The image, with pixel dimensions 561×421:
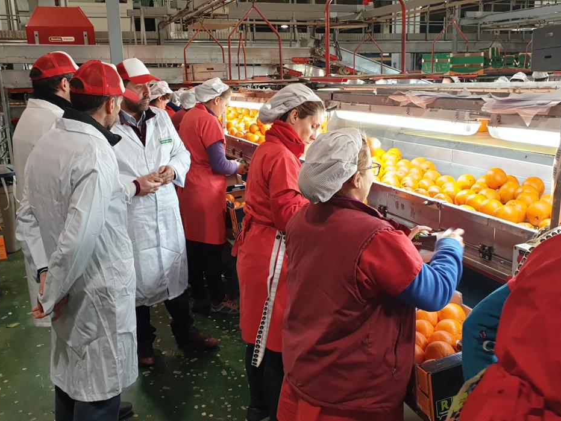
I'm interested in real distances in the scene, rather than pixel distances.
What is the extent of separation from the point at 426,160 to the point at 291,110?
4.98 ft

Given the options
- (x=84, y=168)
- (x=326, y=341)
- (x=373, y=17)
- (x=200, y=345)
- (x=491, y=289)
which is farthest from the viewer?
(x=373, y=17)

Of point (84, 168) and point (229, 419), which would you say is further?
point (229, 419)

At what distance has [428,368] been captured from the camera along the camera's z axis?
201 centimetres

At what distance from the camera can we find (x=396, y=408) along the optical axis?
199 centimetres

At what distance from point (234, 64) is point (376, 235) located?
11.1 meters

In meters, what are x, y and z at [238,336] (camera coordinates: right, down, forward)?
(-0.38, 1.13, 4.63)

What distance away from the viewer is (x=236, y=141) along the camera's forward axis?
262 inches

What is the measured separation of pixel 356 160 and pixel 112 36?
208 inches

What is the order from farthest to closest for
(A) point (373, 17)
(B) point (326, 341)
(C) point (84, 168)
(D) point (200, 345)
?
(A) point (373, 17), (D) point (200, 345), (C) point (84, 168), (B) point (326, 341)

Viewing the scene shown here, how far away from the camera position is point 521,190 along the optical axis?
294 cm

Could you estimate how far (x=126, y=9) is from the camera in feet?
50.7

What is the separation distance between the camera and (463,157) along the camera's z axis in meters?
3.73

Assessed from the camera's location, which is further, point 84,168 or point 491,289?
point 491,289

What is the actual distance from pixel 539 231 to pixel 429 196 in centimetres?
110

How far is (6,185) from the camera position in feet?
22.4

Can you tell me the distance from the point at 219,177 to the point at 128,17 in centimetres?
1159

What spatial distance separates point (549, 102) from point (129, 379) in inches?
97.1

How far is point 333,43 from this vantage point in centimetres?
1482

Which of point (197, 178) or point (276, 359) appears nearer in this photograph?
point (276, 359)

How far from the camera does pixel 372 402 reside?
1911 mm

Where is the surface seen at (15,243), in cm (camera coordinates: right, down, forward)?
(-351, 44, 699)

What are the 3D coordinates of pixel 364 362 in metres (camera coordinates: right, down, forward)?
(0.31, 0.56, 1.88)
